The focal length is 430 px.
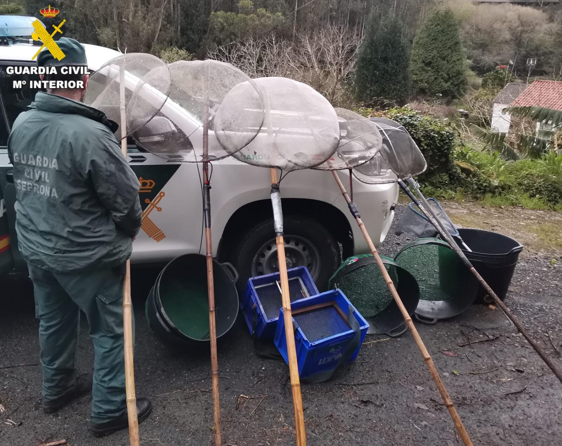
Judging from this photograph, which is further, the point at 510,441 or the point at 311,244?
the point at 311,244

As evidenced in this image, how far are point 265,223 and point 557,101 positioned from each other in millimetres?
27279

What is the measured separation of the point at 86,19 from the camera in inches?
978

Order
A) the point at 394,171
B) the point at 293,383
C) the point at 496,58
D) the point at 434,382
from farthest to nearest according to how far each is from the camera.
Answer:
the point at 496,58 > the point at 394,171 > the point at 434,382 > the point at 293,383

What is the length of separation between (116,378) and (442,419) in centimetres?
202

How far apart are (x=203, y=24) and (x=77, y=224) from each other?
81.8 ft

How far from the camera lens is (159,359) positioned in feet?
10.4

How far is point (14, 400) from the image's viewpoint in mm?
2732

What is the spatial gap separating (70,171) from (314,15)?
93.8ft

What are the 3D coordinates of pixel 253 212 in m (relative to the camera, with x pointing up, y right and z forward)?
(0.08, -0.23, 3.56)

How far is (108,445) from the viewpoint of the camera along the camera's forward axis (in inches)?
95.9

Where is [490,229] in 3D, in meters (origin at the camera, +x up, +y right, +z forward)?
(-0.11, 3.27, 6.73)

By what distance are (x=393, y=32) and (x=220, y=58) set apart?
795 centimetres

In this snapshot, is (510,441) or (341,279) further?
(341,279)

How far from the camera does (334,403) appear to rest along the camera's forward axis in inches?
112

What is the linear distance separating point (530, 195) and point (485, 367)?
6.65m

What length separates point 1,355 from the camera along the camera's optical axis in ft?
10.3

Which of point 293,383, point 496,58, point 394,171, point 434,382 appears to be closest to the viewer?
point 293,383

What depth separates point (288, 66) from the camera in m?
15.2

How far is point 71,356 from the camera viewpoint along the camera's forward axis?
8.61 ft

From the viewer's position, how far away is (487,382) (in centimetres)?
311

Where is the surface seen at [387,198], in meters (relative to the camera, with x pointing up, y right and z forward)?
(0.21, 0.92, 3.71)

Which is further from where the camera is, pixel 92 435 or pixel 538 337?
pixel 538 337
